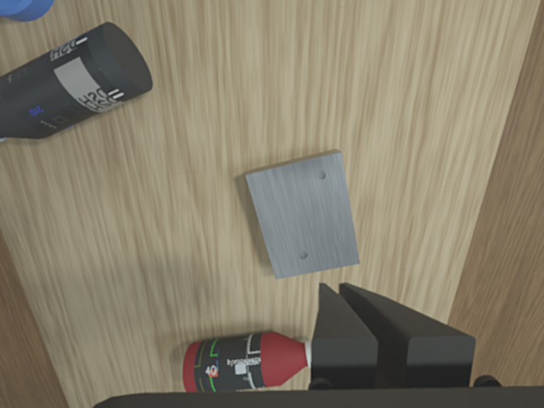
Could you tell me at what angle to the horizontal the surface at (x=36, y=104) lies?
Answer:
21 deg
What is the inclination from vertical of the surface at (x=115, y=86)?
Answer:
43 deg
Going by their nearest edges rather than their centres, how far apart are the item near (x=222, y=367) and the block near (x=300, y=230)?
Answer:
8 centimetres
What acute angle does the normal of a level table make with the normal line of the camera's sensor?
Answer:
19 deg
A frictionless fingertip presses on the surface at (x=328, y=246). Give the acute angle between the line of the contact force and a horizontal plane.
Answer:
90 deg
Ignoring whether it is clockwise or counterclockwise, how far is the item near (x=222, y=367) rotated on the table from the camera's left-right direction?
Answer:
12 deg
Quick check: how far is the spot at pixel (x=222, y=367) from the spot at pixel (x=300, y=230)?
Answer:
19 centimetres
